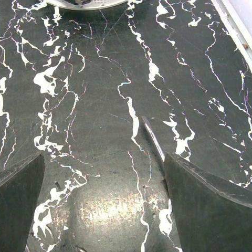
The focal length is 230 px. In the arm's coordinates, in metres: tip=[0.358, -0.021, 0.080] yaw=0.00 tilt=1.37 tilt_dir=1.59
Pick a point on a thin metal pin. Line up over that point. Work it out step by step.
Thin metal pin: pixel (152, 137)
Where the gripper would land: (107, 184)
Error right in the picture ≈ 0.045 m
Error up in the picture ≈ 0.045 m
Picture right, in the arm's axes = (cos(yaw), sin(yaw)) = (cos(0.00), sin(0.00)) = (1.000, 0.000)
Picture up, in the arm's axes = (-sin(yaw), cos(yaw)) = (0.000, 1.000)
Move = error right * picture right + error up * picture up = 0.045 * (1.000, 0.000) + 0.045 * (0.000, 1.000) = (0.045, 0.045) m
Goal = tip + move = (0.358, -0.021) + (0.045, 0.045) = (0.403, 0.024) m
Distance to move = sqrt(0.045^2 + 0.045^2) = 0.064 m
Lined up already (within 0.02 m)? 0.064 >= 0.02, so no
